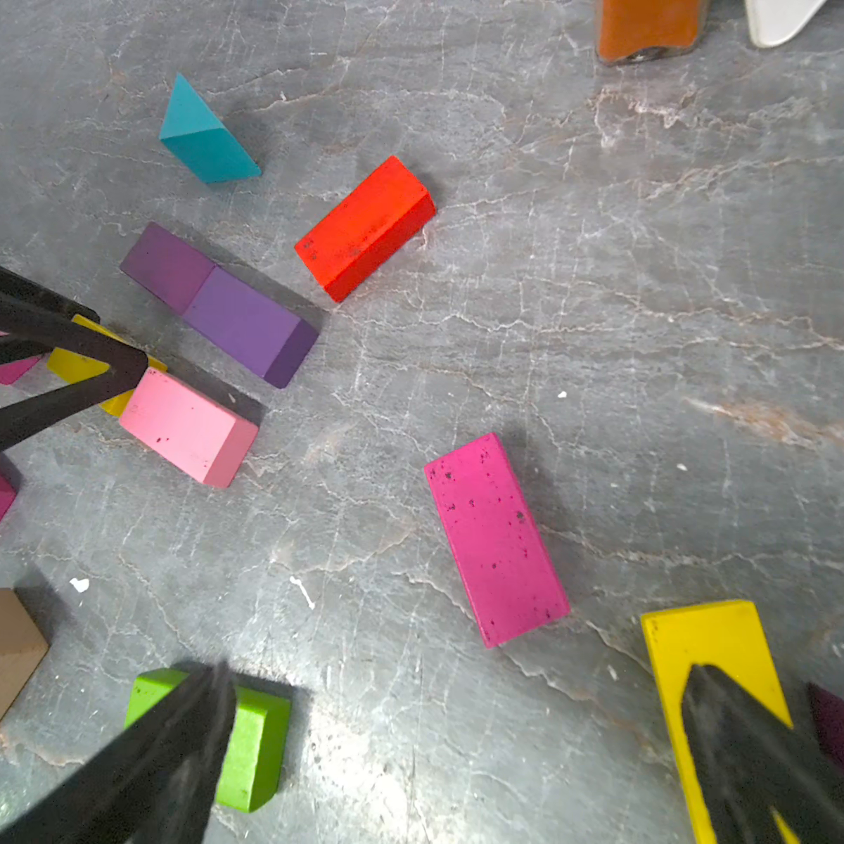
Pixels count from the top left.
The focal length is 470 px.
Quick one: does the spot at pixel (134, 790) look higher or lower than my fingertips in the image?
lower
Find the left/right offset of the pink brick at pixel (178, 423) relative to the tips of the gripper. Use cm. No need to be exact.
left 12 centimetres
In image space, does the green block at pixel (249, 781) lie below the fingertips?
yes
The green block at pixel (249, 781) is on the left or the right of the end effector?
left
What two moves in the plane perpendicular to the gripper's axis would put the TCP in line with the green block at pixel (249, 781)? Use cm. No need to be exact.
left 7 centimetres, down 8 centimetres
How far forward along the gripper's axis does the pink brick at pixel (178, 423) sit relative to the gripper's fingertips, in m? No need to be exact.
approximately 0.12 metres
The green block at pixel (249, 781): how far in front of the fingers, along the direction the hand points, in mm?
approximately 28 millimetres
